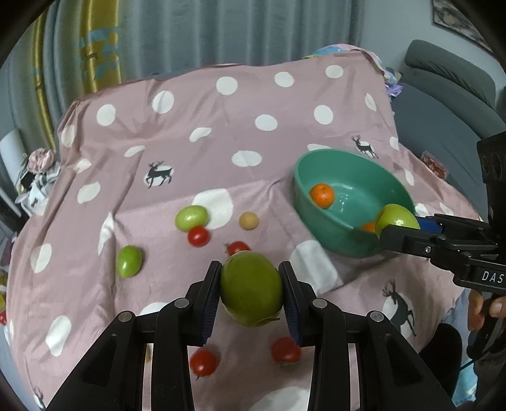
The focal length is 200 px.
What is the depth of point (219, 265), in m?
0.111
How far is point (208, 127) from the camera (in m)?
0.511
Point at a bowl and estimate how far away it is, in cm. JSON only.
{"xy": [379, 177], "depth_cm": 30.8}
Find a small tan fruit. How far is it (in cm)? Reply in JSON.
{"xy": [249, 220], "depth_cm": 28.1}
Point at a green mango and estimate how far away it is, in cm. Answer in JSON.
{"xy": [251, 289], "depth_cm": 9.0}
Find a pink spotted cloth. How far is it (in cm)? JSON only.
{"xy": [202, 133], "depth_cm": 49.8}
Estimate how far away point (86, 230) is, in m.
0.265
